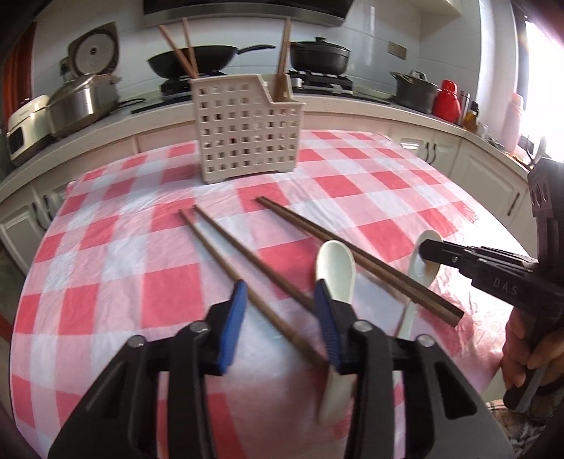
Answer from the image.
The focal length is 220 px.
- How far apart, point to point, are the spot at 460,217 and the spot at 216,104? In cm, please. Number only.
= 39.5
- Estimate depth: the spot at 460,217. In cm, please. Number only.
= 26.6
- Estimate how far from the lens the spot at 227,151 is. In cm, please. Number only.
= 26.9
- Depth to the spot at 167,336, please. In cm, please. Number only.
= 13.3
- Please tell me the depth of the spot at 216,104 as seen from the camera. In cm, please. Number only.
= 22.3
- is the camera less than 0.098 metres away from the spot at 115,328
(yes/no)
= no
